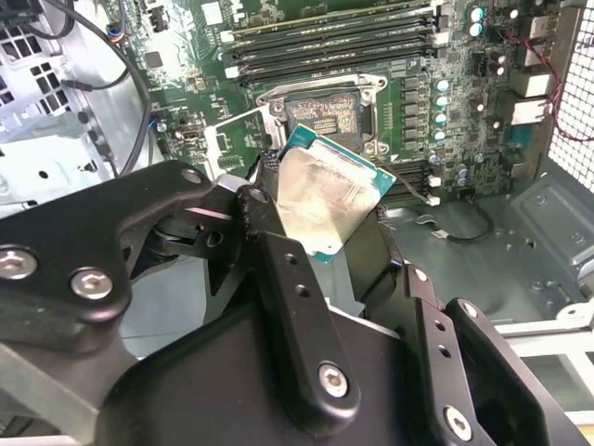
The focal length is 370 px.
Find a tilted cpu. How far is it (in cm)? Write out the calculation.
Pixel: (328, 195)
Opposite edges: (278, 173), (362, 220)
Span in pixels = √((362 - 278)² + (220 - 173)²) = 96 px
True span ≈ 4.0 cm
Distance from the camera = focal length × true span / span in pixels = 370 × 4.0 / 96 = 15.4 cm
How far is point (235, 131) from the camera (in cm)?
30.8
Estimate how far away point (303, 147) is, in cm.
13.7
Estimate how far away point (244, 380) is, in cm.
6.2
